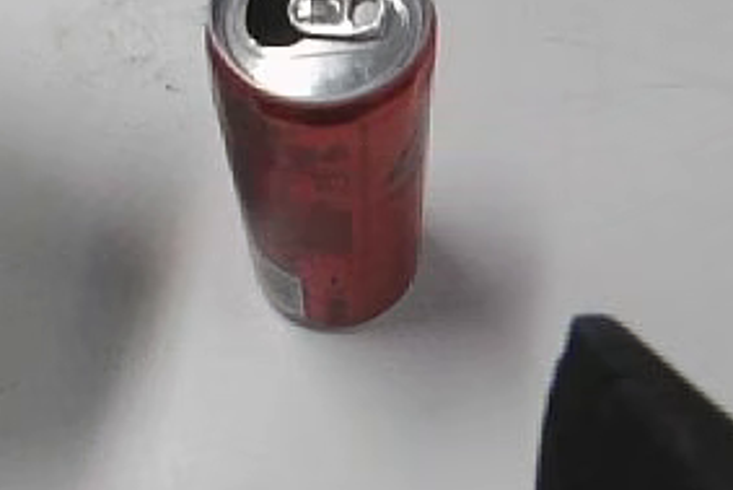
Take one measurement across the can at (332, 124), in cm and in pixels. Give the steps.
Physical span ≈ 5.1 cm
Opposite edges: (221, 124), (428, 124)
Span in pixels = 428 − 221 = 207 px
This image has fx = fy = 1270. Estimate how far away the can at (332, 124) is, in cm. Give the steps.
Depth = focal length × physical span / span in pixels = 1270 × 5.1 / 207 = 31.3 cm
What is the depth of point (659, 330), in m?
0.391
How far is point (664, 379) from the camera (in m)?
0.107
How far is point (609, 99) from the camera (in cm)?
43.5
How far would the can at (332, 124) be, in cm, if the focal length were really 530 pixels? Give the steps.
Depth = focal length × physical span / span in pixels = 530 × 5.1 / 207 = 13.1 cm
